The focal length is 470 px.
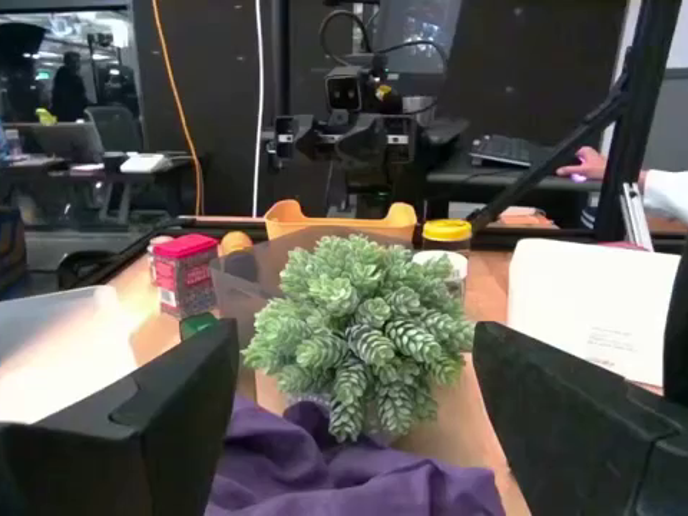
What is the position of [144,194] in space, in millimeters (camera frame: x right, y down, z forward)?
(-1278, -406, 2857)

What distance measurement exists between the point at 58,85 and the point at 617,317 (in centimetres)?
393.0

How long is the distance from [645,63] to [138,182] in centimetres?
197.4

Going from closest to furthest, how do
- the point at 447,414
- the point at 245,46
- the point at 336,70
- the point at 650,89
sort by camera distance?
the point at 447,414, the point at 336,70, the point at 650,89, the point at 245,46

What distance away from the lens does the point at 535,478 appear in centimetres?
8.4

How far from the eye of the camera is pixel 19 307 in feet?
1.314

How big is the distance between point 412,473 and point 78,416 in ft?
0.596

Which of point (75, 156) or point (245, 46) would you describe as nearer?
point (75, 156)

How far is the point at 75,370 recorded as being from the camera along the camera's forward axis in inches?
15.82

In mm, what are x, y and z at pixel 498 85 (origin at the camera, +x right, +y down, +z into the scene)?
(885, -1001, 2778)

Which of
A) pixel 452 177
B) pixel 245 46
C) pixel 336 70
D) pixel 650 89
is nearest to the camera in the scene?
pixel 336 70

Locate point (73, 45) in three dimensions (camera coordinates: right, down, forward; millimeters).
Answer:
(-1954, -1539, 3181)

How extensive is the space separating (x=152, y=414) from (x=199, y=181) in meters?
2.782

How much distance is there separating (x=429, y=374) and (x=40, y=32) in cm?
403.2

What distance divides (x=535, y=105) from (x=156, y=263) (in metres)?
2.801

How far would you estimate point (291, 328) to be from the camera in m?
0.295

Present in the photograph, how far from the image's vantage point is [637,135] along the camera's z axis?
0.690 meters

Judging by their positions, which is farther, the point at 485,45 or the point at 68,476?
the point at 485,45

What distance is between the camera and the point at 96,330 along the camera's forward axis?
41.4 cm

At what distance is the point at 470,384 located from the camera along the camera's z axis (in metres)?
0.415

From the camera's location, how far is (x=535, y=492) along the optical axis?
84 mm

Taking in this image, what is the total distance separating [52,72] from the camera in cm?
323.5
